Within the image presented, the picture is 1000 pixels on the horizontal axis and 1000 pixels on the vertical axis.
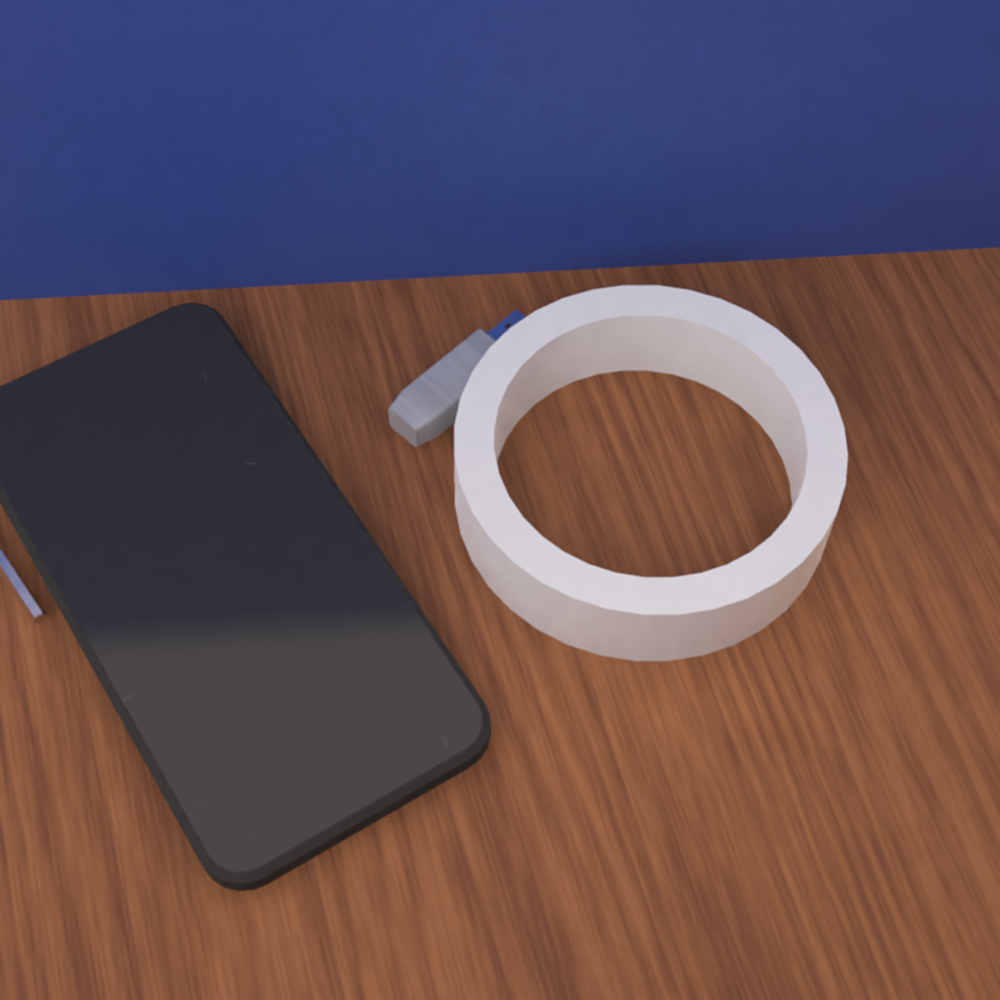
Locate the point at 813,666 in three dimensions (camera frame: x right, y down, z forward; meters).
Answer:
(0.075, 0.040, 0.414)

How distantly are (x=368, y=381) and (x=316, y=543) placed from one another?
0.056 m

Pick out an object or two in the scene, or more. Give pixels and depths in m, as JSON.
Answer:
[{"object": "plug", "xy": [442, 387], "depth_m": 0.442}, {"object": "phone", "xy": [229, 597], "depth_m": 0.413}]

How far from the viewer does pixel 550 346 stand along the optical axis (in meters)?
0.436

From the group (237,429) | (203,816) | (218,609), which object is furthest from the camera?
(237,429)

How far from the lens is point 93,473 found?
0.430 meters

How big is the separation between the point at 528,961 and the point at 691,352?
0.162 meters

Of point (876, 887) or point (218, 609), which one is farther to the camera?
point (218, 609)

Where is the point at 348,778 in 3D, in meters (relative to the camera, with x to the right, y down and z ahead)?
(-0.034, 0.063, 0.389)

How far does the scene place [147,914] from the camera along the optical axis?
381 mm

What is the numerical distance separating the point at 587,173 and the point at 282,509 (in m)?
0.116

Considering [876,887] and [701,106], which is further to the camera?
[701,106]

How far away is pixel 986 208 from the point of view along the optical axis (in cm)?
46.8

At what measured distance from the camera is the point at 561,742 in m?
0.403

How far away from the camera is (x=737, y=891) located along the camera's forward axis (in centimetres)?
38.5

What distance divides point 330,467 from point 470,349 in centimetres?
4.8

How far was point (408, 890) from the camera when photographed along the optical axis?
1.261ft

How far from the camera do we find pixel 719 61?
0.413m
